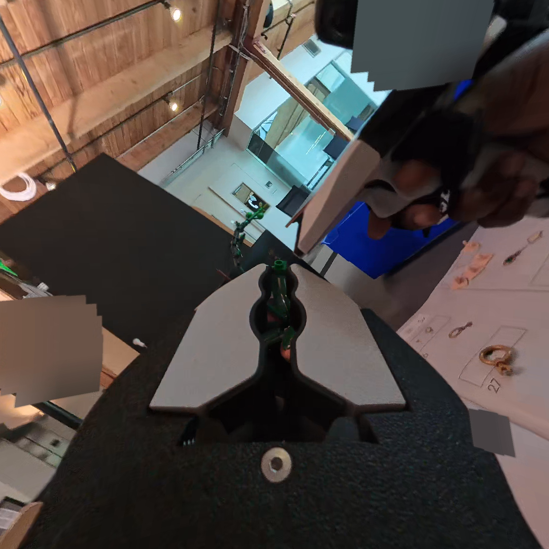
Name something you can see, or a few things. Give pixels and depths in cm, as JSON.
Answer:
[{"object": "booklet", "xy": [503, 310], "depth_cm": 20.5}]

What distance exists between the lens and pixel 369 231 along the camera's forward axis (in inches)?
6.88

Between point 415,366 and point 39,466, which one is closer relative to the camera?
point 415,366

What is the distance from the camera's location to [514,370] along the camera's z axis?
6.61 inches

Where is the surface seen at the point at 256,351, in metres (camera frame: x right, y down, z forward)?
(-0.006, 0.024, 0.078)

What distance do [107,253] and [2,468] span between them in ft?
16.930

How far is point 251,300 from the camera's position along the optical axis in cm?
10.0

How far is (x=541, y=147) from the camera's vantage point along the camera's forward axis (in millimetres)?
130

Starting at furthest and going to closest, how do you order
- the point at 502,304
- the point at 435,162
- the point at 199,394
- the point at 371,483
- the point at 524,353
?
1. the point at 502,304
2. the point at 524,353
3. the point at 435,162
4. the point at 199,394
5. the point at 371,483

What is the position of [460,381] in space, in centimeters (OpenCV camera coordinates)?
(14.0, 8.1, 19.1)

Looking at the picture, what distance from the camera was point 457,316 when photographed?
0.237 metres

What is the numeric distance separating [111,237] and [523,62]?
591 mm

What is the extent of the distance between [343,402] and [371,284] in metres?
0.393

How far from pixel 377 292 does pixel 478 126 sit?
0.962 feet

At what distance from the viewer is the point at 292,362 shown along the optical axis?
0.074 metres

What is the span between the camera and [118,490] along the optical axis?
0.148ft

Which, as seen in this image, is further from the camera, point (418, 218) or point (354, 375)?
point (418, 218)

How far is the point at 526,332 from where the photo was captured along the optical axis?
179 millimetres
